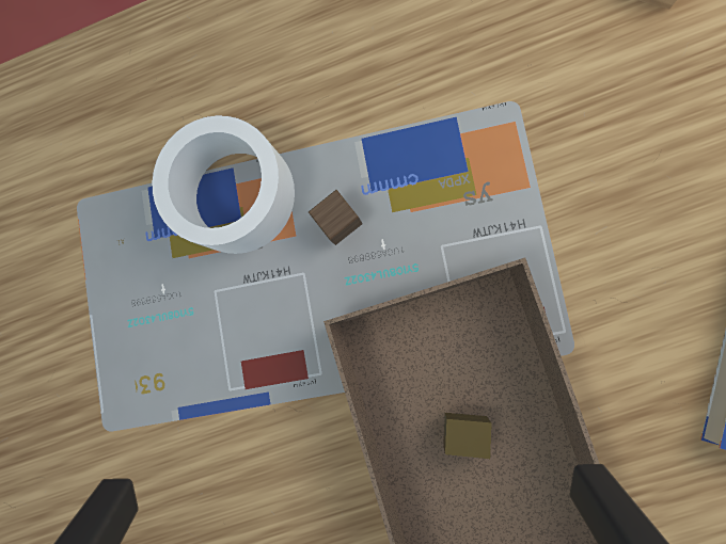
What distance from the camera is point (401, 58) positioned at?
0.408 metres

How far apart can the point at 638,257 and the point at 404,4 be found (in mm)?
287

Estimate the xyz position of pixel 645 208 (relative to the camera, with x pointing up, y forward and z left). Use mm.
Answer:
(49, 373, -220)

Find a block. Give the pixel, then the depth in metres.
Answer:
[467,435], 0.345 metres

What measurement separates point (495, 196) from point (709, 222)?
160 millimetres

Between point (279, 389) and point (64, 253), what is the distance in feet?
0.771

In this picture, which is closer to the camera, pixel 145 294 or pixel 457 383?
pixel 457 383

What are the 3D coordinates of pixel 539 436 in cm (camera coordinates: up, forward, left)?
(-12.6, 36.2, -13.5)

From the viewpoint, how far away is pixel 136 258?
0.418 metres

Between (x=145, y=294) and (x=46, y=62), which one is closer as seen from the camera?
(x=145, y=294)

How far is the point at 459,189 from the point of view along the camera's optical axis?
0.391 m

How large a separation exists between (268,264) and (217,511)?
21.0cm

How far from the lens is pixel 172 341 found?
406 millimetres

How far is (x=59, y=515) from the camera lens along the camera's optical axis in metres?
0.403

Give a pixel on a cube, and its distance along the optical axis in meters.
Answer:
(335, 218), 0.371 meters

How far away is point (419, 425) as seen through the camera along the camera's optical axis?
1.224ft

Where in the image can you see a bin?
(468, 372)

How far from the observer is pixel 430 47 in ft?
1.332

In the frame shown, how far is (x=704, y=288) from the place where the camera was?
1.189 ft
